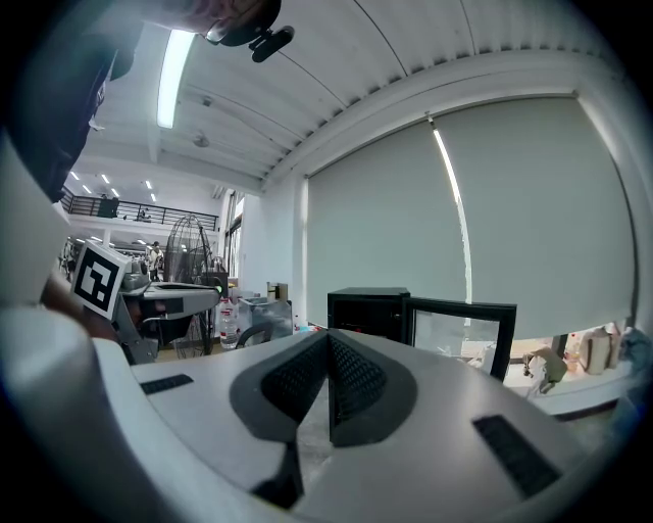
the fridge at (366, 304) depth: 71.7cm
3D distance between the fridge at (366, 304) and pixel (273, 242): 211.0cm
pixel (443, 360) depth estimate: 6.1cm
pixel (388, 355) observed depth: 7.3cm
